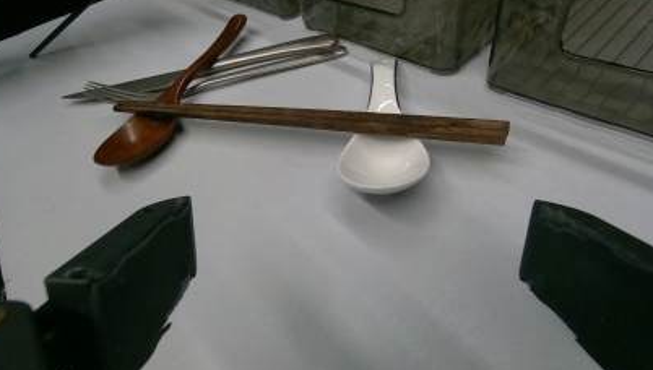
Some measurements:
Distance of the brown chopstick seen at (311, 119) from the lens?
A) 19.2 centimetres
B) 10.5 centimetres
A
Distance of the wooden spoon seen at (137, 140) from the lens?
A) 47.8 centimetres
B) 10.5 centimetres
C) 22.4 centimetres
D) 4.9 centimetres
C
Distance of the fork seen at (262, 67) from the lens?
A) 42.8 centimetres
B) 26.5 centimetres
B
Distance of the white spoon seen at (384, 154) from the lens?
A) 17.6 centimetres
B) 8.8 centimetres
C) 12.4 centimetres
A
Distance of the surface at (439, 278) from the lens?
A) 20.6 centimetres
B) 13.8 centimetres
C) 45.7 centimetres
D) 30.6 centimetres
B
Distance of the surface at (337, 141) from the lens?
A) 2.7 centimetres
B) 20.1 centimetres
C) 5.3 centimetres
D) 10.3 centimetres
B
